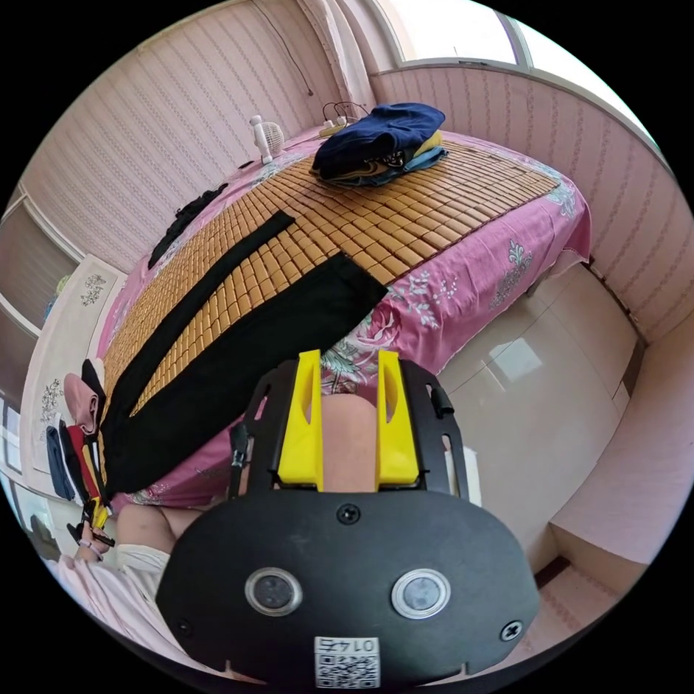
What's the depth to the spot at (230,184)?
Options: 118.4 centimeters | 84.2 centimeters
118.4 centimeters
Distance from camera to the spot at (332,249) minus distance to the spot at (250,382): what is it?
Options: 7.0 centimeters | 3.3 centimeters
7.0 centimeters
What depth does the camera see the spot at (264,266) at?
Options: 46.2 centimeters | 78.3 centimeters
46.2 centimeters
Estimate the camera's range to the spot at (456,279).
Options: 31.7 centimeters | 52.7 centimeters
31.7 centimeters
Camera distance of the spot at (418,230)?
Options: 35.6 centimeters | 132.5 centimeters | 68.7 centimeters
35.6 centimeters
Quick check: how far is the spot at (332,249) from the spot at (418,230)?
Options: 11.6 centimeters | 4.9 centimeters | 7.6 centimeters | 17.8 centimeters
17.8 centimeters
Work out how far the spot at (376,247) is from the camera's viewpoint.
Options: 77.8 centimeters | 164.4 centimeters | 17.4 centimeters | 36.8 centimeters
36.8 centimeters
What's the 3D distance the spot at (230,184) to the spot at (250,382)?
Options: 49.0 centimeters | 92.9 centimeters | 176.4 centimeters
176.4 centimeters
